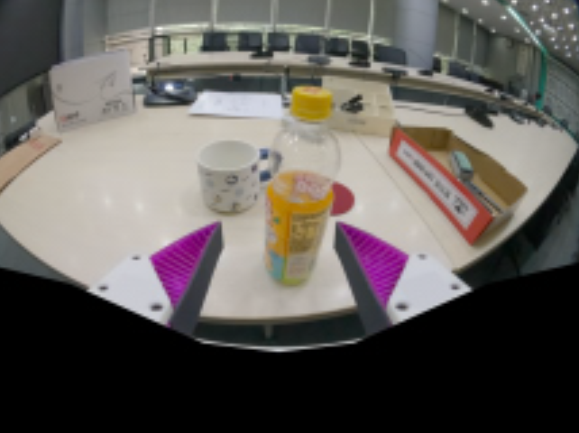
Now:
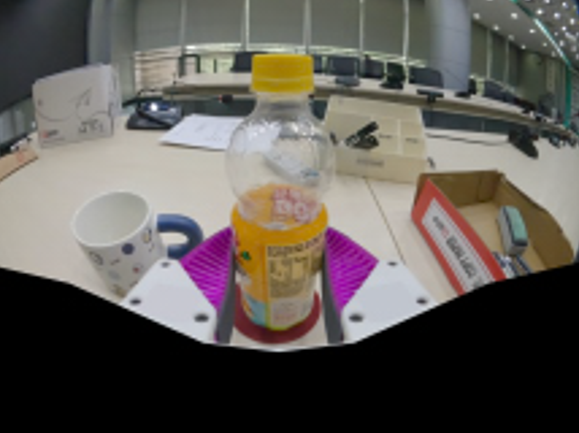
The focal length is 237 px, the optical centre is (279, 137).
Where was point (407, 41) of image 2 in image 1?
[372, 21]
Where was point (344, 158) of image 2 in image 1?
[339, 119]
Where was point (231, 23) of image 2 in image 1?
[200, 3]
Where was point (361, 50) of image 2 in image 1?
[326, 28]
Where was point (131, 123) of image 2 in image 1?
[147, 101]
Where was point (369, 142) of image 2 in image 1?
[356, 108]
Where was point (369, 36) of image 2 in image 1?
[335, 15]
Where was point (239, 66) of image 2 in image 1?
[209, 45]
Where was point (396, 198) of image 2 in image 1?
[377, 144]
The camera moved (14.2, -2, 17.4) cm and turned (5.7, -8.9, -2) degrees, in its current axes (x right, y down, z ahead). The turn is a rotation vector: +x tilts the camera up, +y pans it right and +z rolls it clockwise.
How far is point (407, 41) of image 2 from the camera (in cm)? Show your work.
Match in image 1: (372, 21)
Lens distortion: too large to triangulate
Depth: about 505.9 cm
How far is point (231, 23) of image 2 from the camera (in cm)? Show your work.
Match in image 1: (200, 3)
Lens distortion: too large to triangulate
Depth: about 462.5 cm
